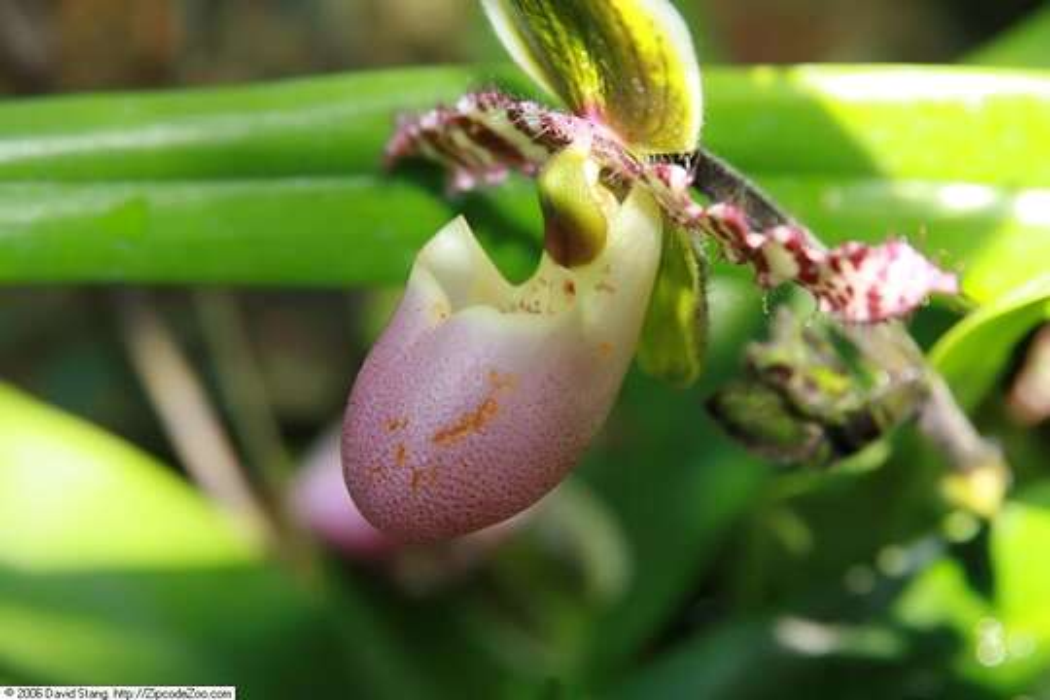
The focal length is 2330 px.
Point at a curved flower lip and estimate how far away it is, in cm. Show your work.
Pixel: (494, 380)
Edge pixels: (362, 512), (658, 209)
Span in pixels = sqrt((658 - 362)**2 + (512 - 209)**2) = 424 px
Real span ~ 4.0 cm
Distance = focal length * real span / span in pixels = 2330 * 4.0 / 424 = 22.0 cm
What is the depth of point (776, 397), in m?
0.241
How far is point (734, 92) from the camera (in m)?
0.259
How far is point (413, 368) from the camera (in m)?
0.218
